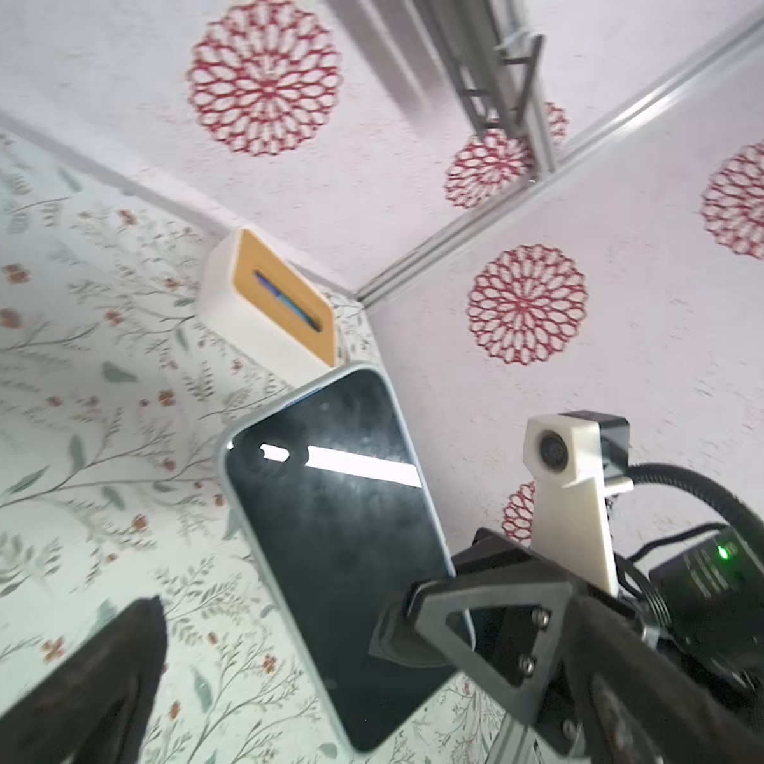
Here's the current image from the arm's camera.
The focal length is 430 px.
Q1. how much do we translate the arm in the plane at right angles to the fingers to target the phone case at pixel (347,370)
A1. 0.5 centimeters left; 1.5 centimeters up

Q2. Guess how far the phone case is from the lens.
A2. About 16.8 centimeters

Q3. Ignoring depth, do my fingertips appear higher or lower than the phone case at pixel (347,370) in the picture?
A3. Lower

